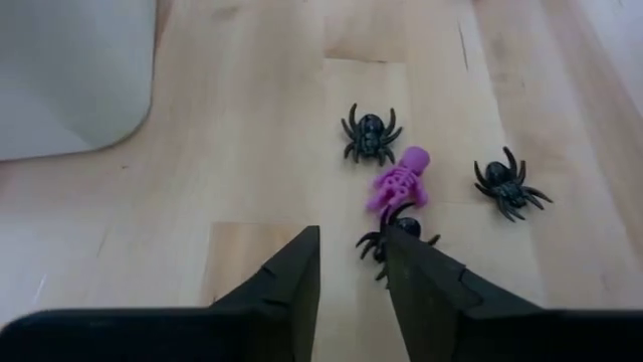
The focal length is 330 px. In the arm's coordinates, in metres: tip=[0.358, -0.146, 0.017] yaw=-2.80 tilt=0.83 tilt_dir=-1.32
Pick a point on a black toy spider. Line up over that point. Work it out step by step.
Black toy spider: pixel (372, 137)
Going straight down, the gripper lands at: (345, 256)
Error right in the picture ≈ 0.013 m
Error up in the picture ≈ 0.054 m
Picture right, in the arm's axes = (cos(yaw), sin(yaw)) = (cos(-2.80), sin(-2.80)) = (-0.942, -0.335)
Picture up, in the arm's axes = (-sin(yaw), cos(yaw)) = (0.335, -0.942)
Move = error right × picture right + error up × picture up = 0.013 × (-0.942, -0.335) + 0.054 × (0.335, -0.942) = (0.006, -0.055) m
Target = tip + move = (0.358, -0.146) + (0.006, -0.055) = (0.364, -0.201) m
Length of the move = √(0.006² + (-0.055)²) = 0.055 m
Lined up to begin with (within 0.02 m)? 0.055 ≥ 0.02, so no
